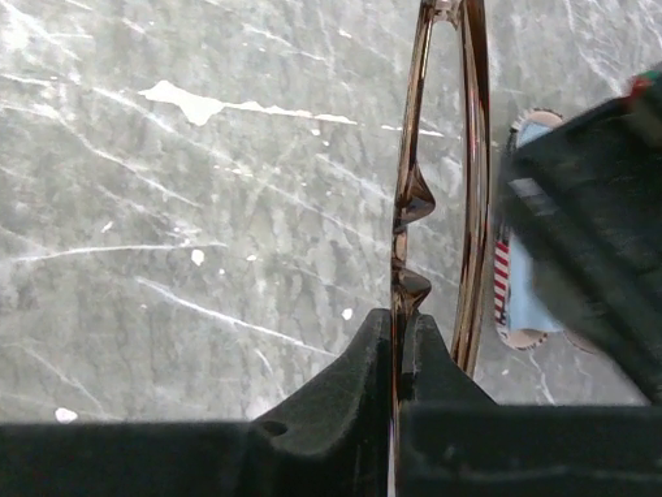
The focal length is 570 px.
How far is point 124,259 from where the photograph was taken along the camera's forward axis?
319mm

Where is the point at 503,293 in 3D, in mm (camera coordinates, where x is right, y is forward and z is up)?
(112, 352, -29)

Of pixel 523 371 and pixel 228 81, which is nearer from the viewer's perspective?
pixel 228 81

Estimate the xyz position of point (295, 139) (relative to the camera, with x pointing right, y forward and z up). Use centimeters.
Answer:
(-1.9, 33.3, 6.2)

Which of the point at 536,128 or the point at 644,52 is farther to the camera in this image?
the point at 644,52

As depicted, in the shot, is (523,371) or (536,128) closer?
(536,128)

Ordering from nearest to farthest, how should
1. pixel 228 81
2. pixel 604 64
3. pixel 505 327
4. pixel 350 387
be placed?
1. pixel 350 387
2. pixel 228 81
3. pixel 505 327
4. pixel 604 64

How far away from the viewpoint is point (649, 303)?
3.43 inches

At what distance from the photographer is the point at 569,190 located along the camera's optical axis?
0.098 m

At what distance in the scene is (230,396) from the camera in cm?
34.5

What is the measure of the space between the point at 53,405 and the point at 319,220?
17.0 cm

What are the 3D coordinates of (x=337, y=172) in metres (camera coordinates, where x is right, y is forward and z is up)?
(0.005, 0.342, 0.045)

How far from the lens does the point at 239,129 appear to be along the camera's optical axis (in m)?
0.325

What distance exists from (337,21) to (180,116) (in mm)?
103

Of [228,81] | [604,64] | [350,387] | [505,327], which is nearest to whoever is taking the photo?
[350,387]

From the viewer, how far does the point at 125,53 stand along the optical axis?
1.001ft

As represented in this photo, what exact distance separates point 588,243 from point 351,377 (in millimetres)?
47

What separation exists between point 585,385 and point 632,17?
0.927ft

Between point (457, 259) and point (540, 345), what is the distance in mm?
101

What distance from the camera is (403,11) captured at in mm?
339

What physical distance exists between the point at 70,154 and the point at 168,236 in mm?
60

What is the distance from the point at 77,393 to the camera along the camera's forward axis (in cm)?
32.3

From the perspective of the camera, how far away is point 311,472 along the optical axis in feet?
0.148
